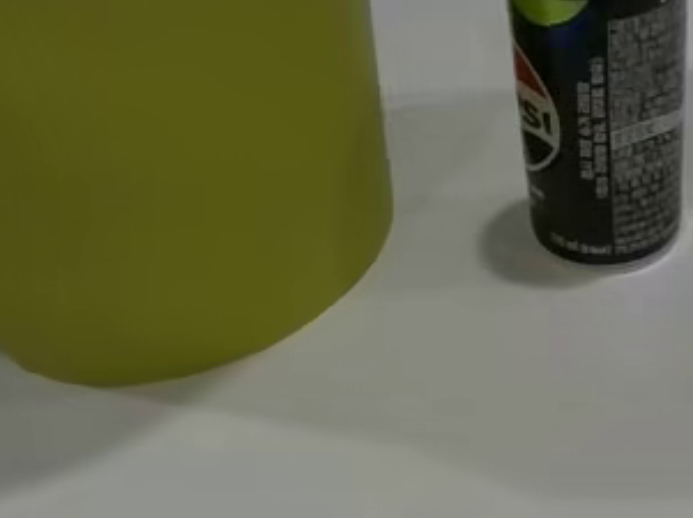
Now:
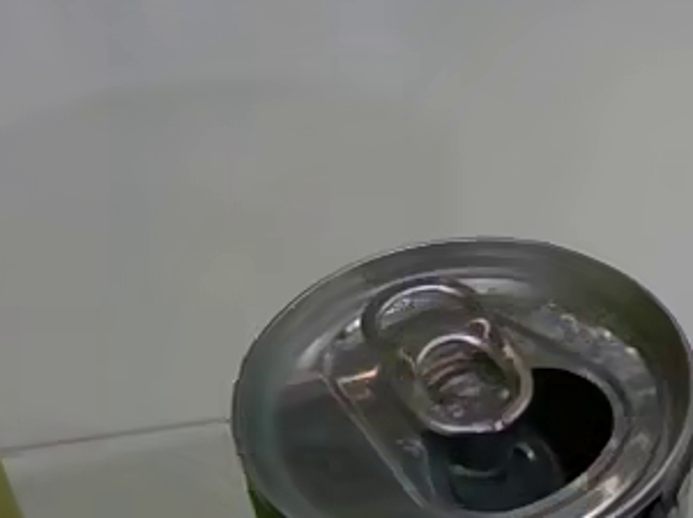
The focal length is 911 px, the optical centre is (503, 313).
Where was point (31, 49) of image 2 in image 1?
out of view
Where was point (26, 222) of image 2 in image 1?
hidden
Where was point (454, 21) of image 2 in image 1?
out of view
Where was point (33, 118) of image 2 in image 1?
out of view
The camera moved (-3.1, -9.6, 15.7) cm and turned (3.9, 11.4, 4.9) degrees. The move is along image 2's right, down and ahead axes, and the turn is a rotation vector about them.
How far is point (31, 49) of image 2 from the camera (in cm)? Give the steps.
Same point in image 1: out of view, so can't triangulate
Depth: about 46.1 cm
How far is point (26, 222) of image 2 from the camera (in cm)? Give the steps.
Same point in image 1: hidden, so can't triangulate
Depth: about 33.2 cm
